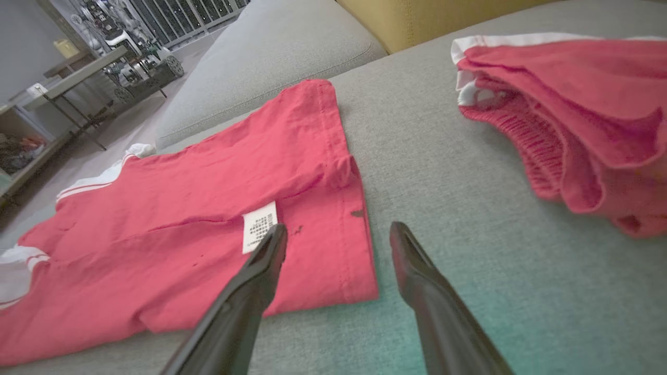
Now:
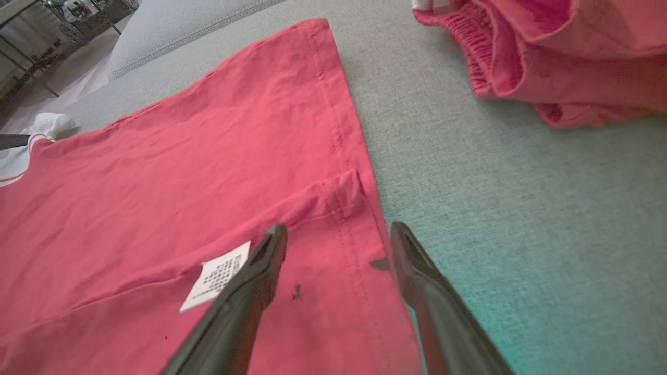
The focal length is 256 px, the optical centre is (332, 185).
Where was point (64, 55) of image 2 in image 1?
[115, 114]
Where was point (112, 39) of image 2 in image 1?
[158, 101]
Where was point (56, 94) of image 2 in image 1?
[104, 147]
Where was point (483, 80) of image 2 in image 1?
[544, 181]
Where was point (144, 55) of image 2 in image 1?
[190, 124]
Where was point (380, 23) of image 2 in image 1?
[421, 111]
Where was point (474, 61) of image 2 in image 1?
[531, 161]
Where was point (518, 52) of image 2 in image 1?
[593, 171]
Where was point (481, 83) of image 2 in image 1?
[541, 182]
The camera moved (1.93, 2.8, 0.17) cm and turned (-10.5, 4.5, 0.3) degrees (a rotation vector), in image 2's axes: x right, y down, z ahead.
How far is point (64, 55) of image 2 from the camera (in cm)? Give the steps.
In image 1: (115, 114)
Lens distortion: too large to triangulate
Depth by eye ≈ 194.0 cm
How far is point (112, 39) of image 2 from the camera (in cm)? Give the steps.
In image 1: (158, 101)
Lens distortion: too large to triangulate
Depth by eye ≈ 187.9 cm
